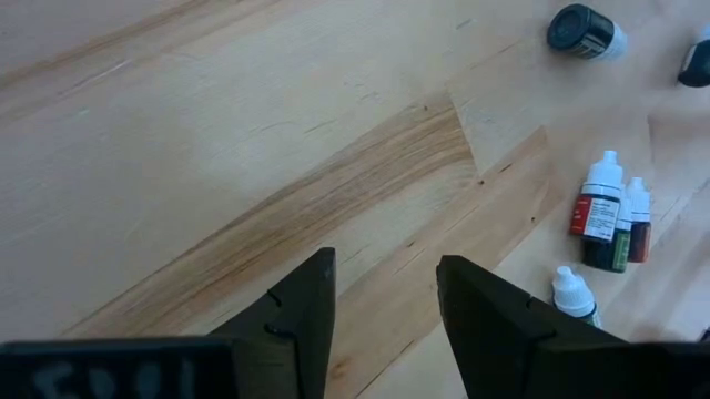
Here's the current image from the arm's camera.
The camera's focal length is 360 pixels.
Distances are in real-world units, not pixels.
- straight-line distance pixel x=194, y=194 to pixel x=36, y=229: 1.4 in
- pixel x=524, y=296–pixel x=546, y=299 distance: 5.3 in
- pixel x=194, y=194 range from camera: 4.0 in
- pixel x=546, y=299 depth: 7.5 in
